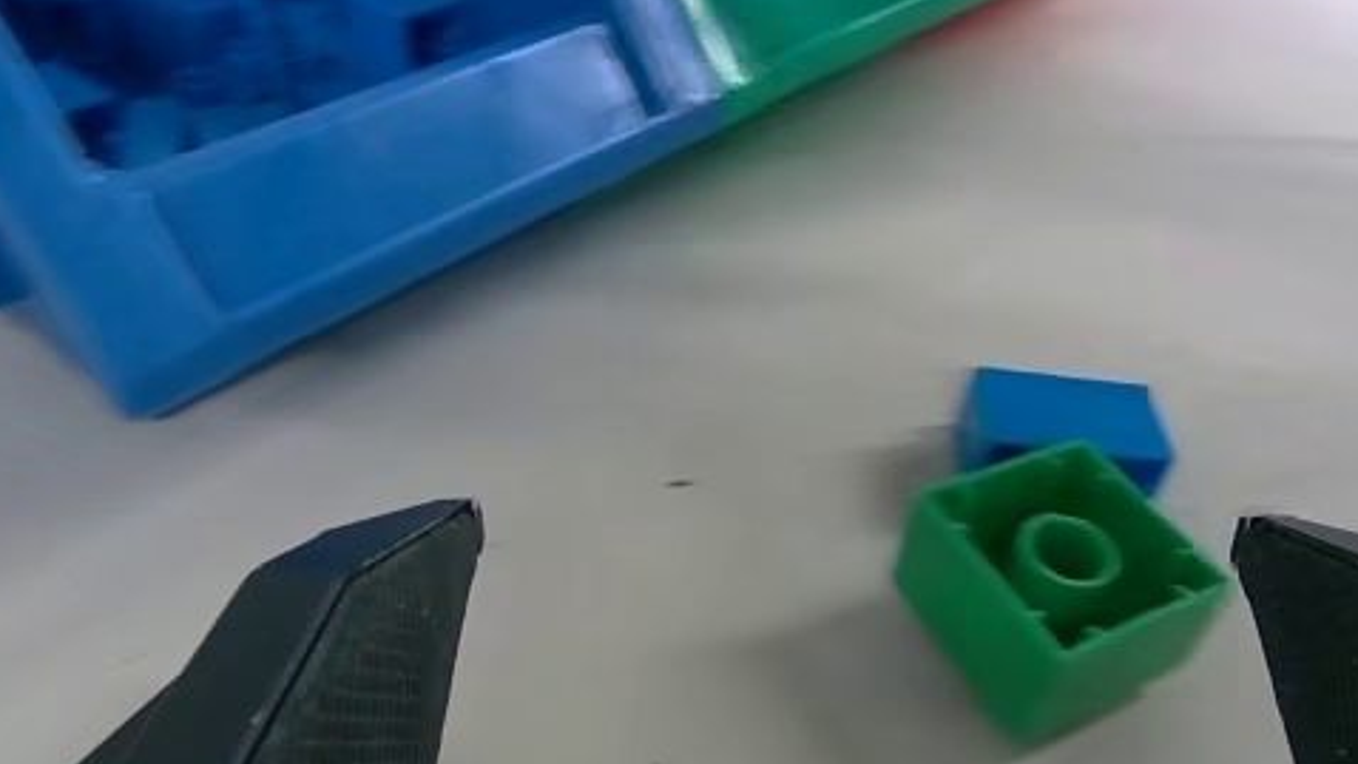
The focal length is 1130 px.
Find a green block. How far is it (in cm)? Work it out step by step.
Pixel: (1063, 597)
Edge pixels: (980, 472), (1141, 689)
Size in the image = √((1141 − 980)² + (689 − 472)²) = 270 px
True size ≈ 3.6 cm
Depth = focal length × true size / size in the image = 1130 × 3.6 / 270 = 15.1 cm
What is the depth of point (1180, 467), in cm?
19.4
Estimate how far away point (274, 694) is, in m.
0.066
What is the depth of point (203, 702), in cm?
6.6
